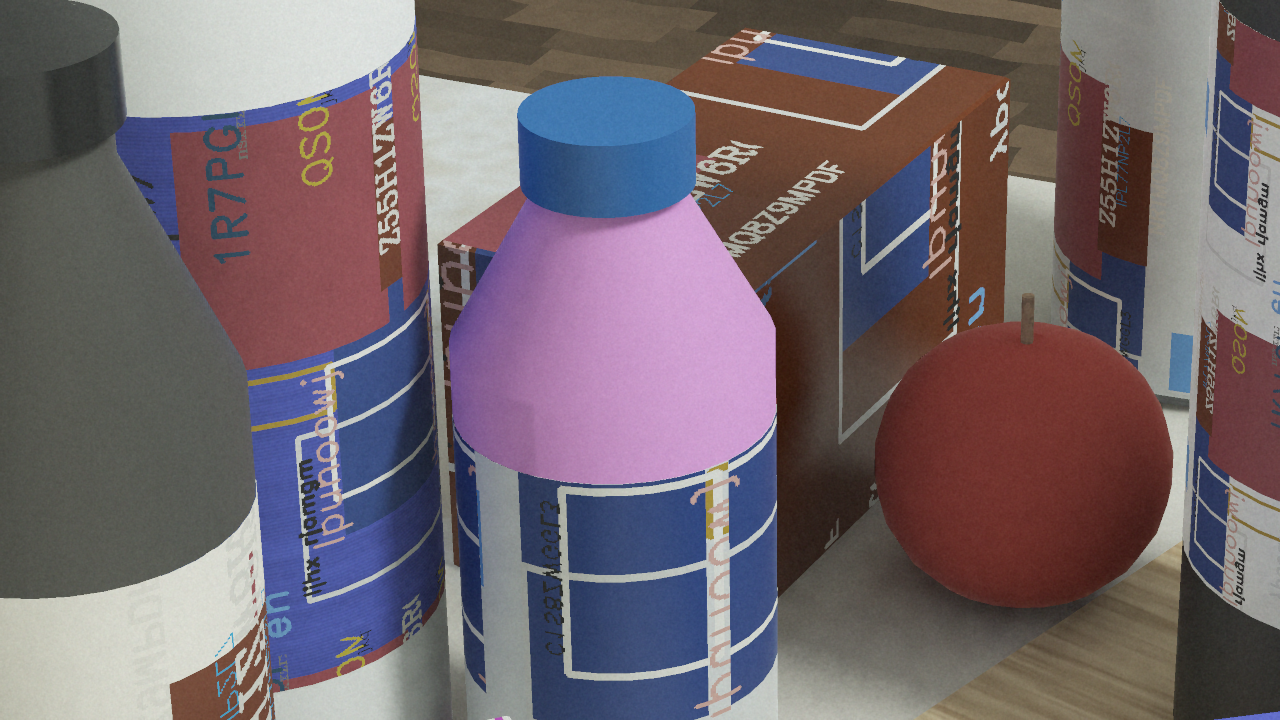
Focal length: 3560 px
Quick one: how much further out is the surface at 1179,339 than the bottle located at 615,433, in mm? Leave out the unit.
190

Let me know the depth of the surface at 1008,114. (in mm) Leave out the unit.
778

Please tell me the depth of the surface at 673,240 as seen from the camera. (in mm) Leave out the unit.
598

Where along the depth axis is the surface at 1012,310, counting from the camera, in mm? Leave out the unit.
841

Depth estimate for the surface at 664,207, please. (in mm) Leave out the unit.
594

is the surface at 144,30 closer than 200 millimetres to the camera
no

